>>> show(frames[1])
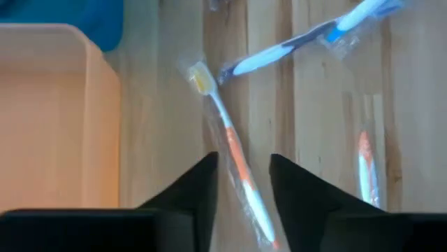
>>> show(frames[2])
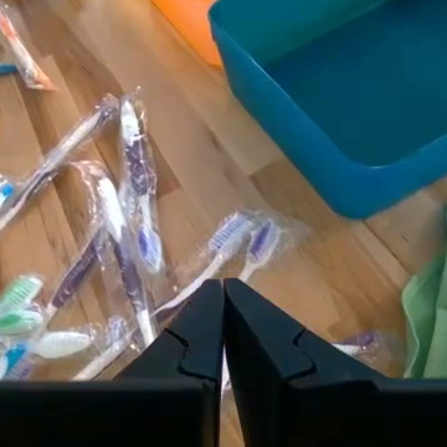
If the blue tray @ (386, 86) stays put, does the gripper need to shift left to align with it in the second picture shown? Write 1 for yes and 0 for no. 0
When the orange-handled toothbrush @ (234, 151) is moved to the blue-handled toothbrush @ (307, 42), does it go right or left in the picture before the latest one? right
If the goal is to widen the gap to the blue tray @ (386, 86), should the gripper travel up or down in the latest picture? down
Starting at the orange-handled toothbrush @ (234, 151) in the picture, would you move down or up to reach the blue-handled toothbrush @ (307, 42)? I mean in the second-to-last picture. up
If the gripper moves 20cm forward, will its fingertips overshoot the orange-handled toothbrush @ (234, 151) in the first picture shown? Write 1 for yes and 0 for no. 1
